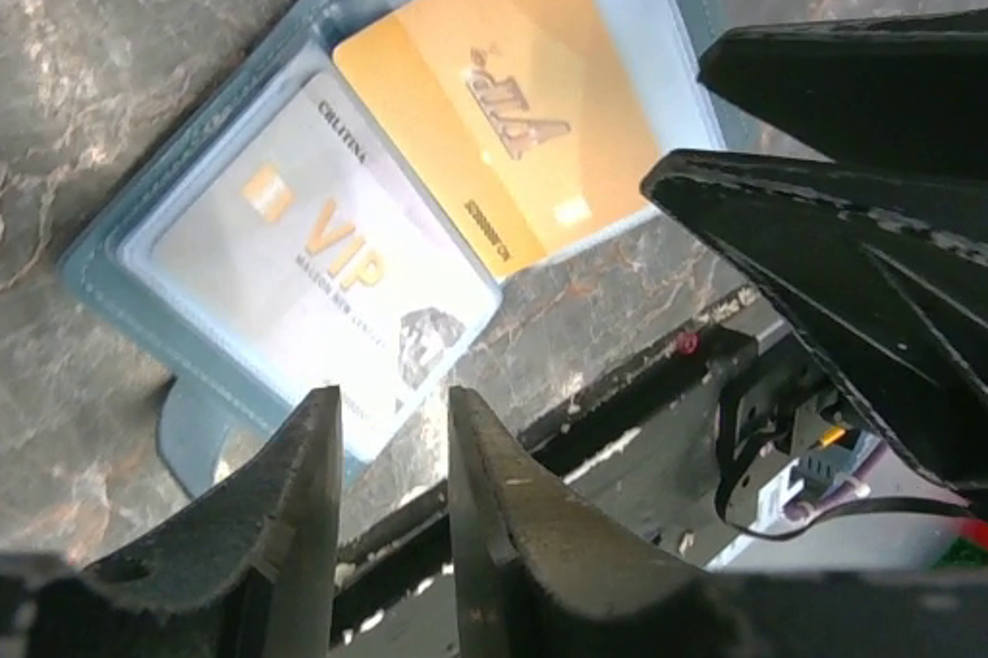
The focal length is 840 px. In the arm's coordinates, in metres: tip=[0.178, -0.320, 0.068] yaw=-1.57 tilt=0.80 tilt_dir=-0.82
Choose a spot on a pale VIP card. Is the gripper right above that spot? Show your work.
Pale VIP card: pixel (315, 263)
Going straight down, the gripper lands at: (255, 320)
Error right in the picture ≈ 0.015 m
Error up in the picture ≈ 0.011 m
Picture right, in the arm's axes = (cos(yaw), sin(yaw)) = (cos(-1.57), sin(-1.57)) = (0.001, -1.000)
Picture up, in the arm's axes = (-sin(yaw), cos(yaw)) = (1.000, 0.001)
Move = error right × picture right + error up × picture up = 0.015 × (0.001, -1.000) + 0.011 × (1.000, 0.001) = (0.011, -0.015) m
Target = tip + move = (0.178, -0.320) + (0.011, -0.015) = (0.189, -0.335) m
Distance to move = √(0.011² + (-0.015)²) = 0.019 m
Lined up (within 0.02 m)? 0.019 < 0.02, so yes
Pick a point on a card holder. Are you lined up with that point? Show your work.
Card holder: pixel (274, 207)
Going straight down, the gripper lands at: (255, 320)
Error right in the picture ≈ 0.005 m
Error up in the picture ≈ 0.025 m
Picture right, in the arm's axes = (cos(yaw), sin(yaw)) = (cos(-1.57), sin(-1.57)) = (0.001, -1.000)
Picture up, in the arm's axes = (-sin(yaw), cos(yaw)) = (1.000, 0.001)
Move = error right × picture right + error up × picture up = 0.005 × (0.001, -1.000) + 0.025 × (1.000, 0.001) = (0.025, -0.005) m
Target = tip + move = (0.178, -0.320) + (0.025, -0.005) = (0.203, -0.325) m
Distance to move = √(0.025² + (-0.005)²) = 0.025 m
Lined up (within 0.02 m)? 0.025 ≥ 0.02, so no
